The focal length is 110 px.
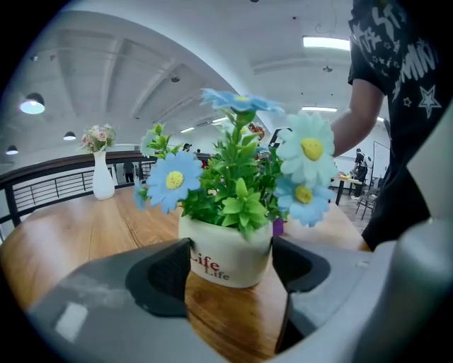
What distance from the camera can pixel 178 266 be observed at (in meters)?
0.072

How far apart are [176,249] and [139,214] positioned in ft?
0.825

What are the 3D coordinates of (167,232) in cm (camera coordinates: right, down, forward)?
(-12.0, 9.8, 18.1)

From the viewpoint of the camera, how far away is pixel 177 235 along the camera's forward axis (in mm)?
174

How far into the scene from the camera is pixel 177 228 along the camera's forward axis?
0.198 meters

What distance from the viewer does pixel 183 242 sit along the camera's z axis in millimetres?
88

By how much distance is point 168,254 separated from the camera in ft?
0.207

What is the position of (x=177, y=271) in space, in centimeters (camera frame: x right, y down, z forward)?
(-4.3, 7.6, 7.0)

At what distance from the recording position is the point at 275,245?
9.4 cm

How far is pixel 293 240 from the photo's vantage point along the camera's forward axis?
0.273ft
